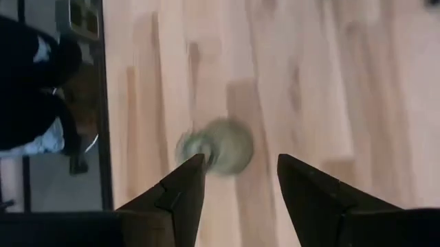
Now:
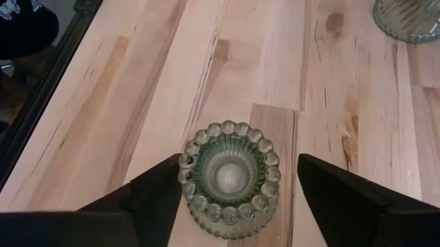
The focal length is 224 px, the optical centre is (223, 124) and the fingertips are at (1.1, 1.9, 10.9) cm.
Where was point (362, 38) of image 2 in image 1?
[293, 2]
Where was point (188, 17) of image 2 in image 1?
[163, 35]
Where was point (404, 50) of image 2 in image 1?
[328, 0]
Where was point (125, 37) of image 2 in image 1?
[130, 66]
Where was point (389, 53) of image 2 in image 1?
[316, 8]
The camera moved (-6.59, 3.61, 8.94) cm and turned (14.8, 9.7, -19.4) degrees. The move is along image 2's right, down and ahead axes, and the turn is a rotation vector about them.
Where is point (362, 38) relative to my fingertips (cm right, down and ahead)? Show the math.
Same point in image 1: (293, 2)
Lens distortion: small
Without the rotation = (293, 2) rotated by (-14.8, -9.7, 19.4) degrees = (272, 91)
Shift in x = 272 − 362 = -90 px
Pixels from centre = 272 − 223 = 49 px
Depth = (focal length × move right − pixels from centre × move ahead) ÷ shift = (224 × (-6.59) − 49 × 8.94) ÷ (-90) = (-1476.16 − 438.06) ÷ (-90) = -1914.22 ÷ (-90) = 21.3 cm
Right of the camera ≈ 13.4 cm
Down from the camera ≈ -8.3 cm
From the fingertips = (right, down, depth) − fingertips = (13.4, -8.3, 21.3) − (1.1, 1.9, 10.9) = (12.3, -10.2, 10.4) cm
Is that point where the fingertips would close? no
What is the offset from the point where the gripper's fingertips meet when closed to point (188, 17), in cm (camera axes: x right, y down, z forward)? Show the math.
Same point in image 1: (163, 35)
Lens distortion: small
Without the rotation = (163, 35) rotated by (-14.8, -9.7, 19.4) degrees = (150, 73)
Shift in y = 73 − 17 = 56 px
Pixels from centre = 73 − 124 = -51 px
Depth = (focal length × move down − pixels from centre × move ahead) ÷ shift = (224 × 3.61 − (-51) × 8.94) ÷ 56 = (808.64 − (-455.94)) ÷ 56 = 1264.58 ÷ 56 = 22.6 cm
Right of the camera ≈ -3.5 cm
Down from the camera ≈ -10.9 cm
From the fingertips = (right, down, depth) − fingertips = (-3.5, -10.9, 22.6) − (1.1, 1.9, 10.9) = (-4.6, -12.8, 11.7) cm
Is that point where the fingertips would close? no
